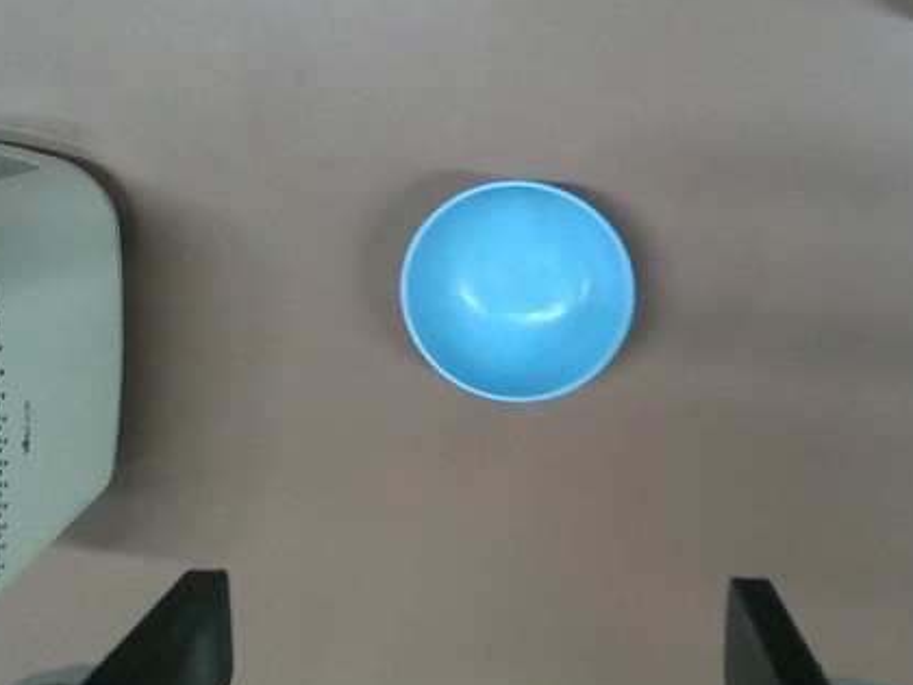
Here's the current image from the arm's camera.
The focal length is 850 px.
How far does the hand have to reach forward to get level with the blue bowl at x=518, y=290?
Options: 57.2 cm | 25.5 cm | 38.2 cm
38.2 cm
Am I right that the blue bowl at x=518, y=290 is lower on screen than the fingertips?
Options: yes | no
no
